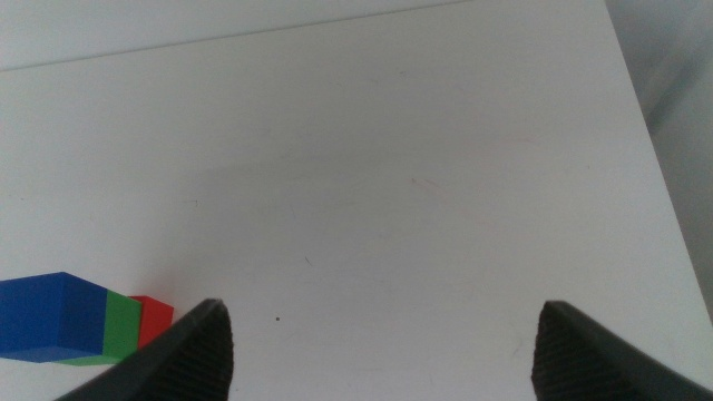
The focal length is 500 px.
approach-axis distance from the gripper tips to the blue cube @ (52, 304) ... 7.8 inches
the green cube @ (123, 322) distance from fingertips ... 13.8 inches
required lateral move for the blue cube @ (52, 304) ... left
